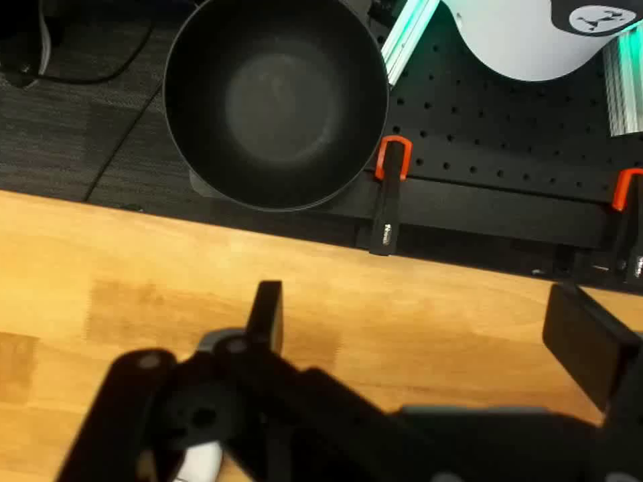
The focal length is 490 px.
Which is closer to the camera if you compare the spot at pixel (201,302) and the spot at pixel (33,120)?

spot at pixel (201,302)

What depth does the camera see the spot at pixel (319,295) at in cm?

53.6

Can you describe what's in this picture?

A robot gripper hovers over a light wooden surface, beyond which a round black pan sits beside a dark perforated board with clamps on its edge.

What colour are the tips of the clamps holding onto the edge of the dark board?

Orange-red

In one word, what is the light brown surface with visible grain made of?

Wood

